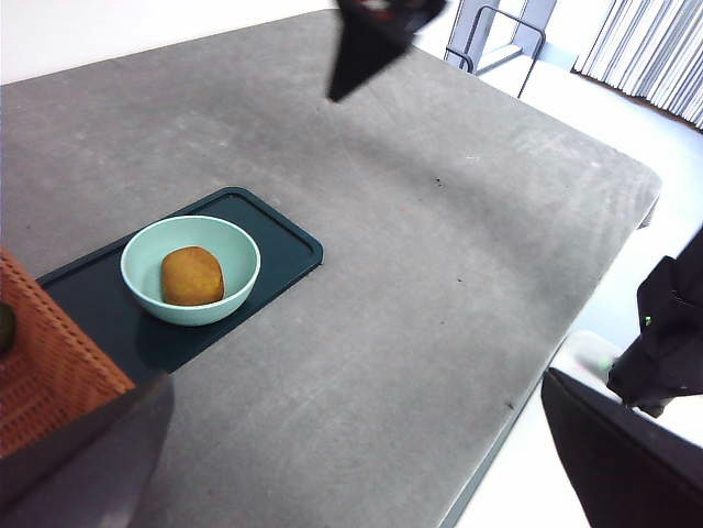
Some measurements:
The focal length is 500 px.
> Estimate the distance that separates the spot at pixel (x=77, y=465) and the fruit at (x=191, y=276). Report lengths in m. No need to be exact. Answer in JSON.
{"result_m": 0.39}
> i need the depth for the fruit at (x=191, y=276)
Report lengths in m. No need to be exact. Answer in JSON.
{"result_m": 0.46}
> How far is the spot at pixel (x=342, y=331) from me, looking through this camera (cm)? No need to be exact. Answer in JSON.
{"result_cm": 51}
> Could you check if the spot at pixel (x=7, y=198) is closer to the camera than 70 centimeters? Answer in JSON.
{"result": true}
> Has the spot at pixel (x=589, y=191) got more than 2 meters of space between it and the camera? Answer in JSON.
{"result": false}
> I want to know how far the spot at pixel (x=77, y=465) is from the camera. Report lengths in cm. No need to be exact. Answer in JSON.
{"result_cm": 9}
